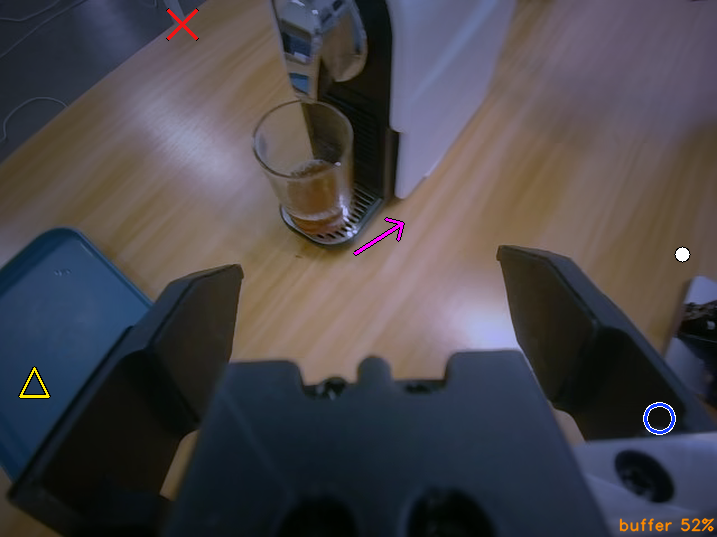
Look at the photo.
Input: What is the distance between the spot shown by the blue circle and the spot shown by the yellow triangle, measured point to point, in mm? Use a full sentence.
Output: distance from the spot shown by the blue circle to the spot shown by the yellow triangle is roughly 418mm
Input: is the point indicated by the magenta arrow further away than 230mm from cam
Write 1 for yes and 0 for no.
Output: 1
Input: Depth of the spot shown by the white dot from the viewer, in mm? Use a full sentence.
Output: The depth of the spot shown by the white dot is 324mm.
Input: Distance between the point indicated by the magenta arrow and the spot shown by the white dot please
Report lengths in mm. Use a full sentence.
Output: The distance from the point indicated by the magenta arrow to the spot shown by the white dot is 279mm.
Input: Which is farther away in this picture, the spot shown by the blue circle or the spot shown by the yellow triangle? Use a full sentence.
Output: Checking the spot shown by the blue circle against the spot shown by the yellow triangle, the farther from the camera turns out to be the spot shown by the yellow triangle.
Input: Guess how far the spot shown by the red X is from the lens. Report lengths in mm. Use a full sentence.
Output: From where the picture was taken, the spot shown by the red X is about 451mm away.
